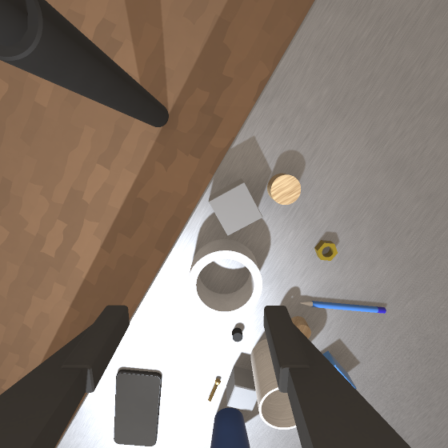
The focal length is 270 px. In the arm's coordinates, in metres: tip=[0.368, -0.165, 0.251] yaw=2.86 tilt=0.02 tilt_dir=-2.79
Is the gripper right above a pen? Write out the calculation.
Pen: pixel (346, 306)
Spot straight below the gripper: (211, 206)
Gap right in the picture ≈ 0.202 m
Gap up in the picture ≈ -0.161 m
Picture right, in the arm's axes = (cos(yaw), sin(yaw)) = (cos(2.86), sin(2.86)) = (-0.961, 0.278)
Picture up, in the arm's axes = (-sin(yaw), cos(yaw)) = (-0.278, -0.961)
Move = gap right × picture right + gap up × picture up = 0.202 × (-0.961, 0.278) + (-0.161) × (-0.278, -0.961) = (-0.149, 0.211) m
Goal = tip + move = (0.368, -0.165) + (-0.149, 0.211) = (0.219, 0.046) m
Length of the move = √((-0.149)² + 0.211²) = 0.258 m
Lined up (within 0.02 m)? 0.258 ≥ 0.02, so no
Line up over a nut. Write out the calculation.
Nut: pixel (330, 254)
Spot straight below the gripper: (211, 206)
Gap right in the picture ≈ 0.169 m
Gap up in the picture ≈ -0.076 m
Picture right, in the arm's axes = (cos(yaw), sin(yaw)) = (cos(2.86), sin(2.86)) = (-0.961, 0.278)
Picture up, in the arm's axes = (-sin(yaw), cos(yaw)) = (-0.278, -0.961)
Move = gap right × picture right + gap up × picture up = 0.169 × (-0.961, 0.278) + (-0.076) × (-0.278, -0.961) = (-0.141, 0.120) m
Goal = tip + move = (0.368, -0.165) + (-0.141, 0.120) = (0.227, -0.045) m
Length of the move = √((-0.141)² + 0.120²) = 0.185 m
Lined up already (within 0.02 m)? 0.185 ≥ 0.02, so no
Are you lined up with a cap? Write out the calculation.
Cap: pixel (237, 334)
Spot straight below the gripper: (211, 206)
Gap right in the picture ≈ 0.038 m
Gap up in the picture ≈ -0.206 m
Picture right, in the arm's axes = (cos(yaw), sin(yaw)) = (cos(2.86), sin(2.86)) = (-0.961, 0.278)
Picture up, in the arm's axes = (-sin(yaw), cos(yaw)) = (-0.278, -0.961)
Move = gap right × picture right + gap up × picture up = 0.038 × (-0.961, 0.278) + (-0.206) × (-0.278, -0.961) = (0.021, 0.209) m
Goal = tip + move = (0.368, -0.165) + (0.021, 0.209) = (0.389, 0.044) m
Length of the move = √(0.021² + 0.209²) = 0.210 m
Lined up (within 0.02 m)? 0.210 ≥ 0.02, so no
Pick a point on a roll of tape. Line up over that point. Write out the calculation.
Roll of tape: pixel (226, 301)
Spot straight below the gripper: (211, 206)
Gap right in the picture ≈ 0.021 m
Gap up in the picture ≈ -0.144 m
Picture right, in the arm's axes = (cos(yaw), sin(yaw)) = (cos(2.86), sin(2.86)) = (-0.961, 0.278)
Picture up, in the arm's axes = (-sin(yaw), cos(yaw)) = (-0.278, -0.961)
Move = gap right × picture right + gap up × picture up = 0.021 × (-0.961, 0.278) + (-0.144) × (-0.278, -0.961) = (0.020, 0.144) m
Goal = tip + move = (0.368, -0.165) + (0.020, 0.144) = (0.388, -0.021) m
Length of the move = √(0.020² + 0.144²) = 0.145 m
Lined up already (within 0.02 m)? 0.145 ≥ 0.02, so no
